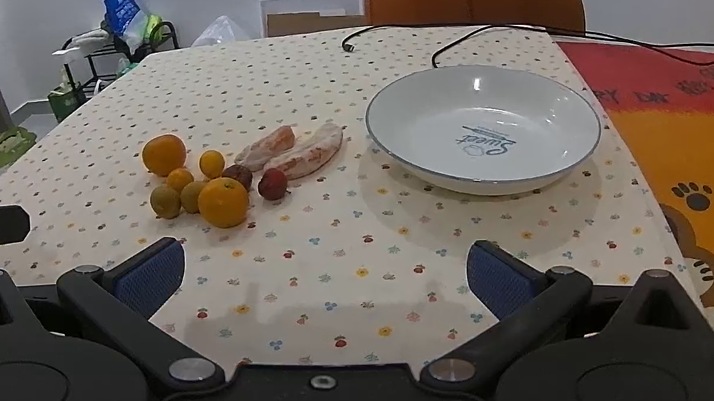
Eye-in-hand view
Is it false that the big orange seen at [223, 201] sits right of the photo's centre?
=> Yes
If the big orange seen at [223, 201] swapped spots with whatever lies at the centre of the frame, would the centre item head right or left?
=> Left
